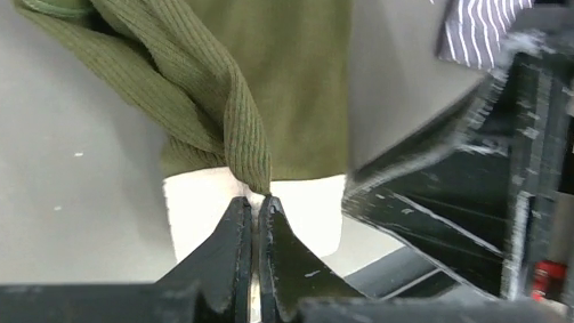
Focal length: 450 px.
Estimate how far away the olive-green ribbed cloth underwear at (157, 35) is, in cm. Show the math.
Actual size ≈ 12.0 cm
Opposite edges: (51, 35), (348, 35)
Size in the image = 348 − 51 = 297 px
Depth = focal length × actual size / size in the image = 450 × 12.0 / 297 = 18.2 cm
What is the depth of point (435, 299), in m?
0.03
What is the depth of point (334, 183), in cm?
19.8
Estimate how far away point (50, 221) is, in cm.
17.7
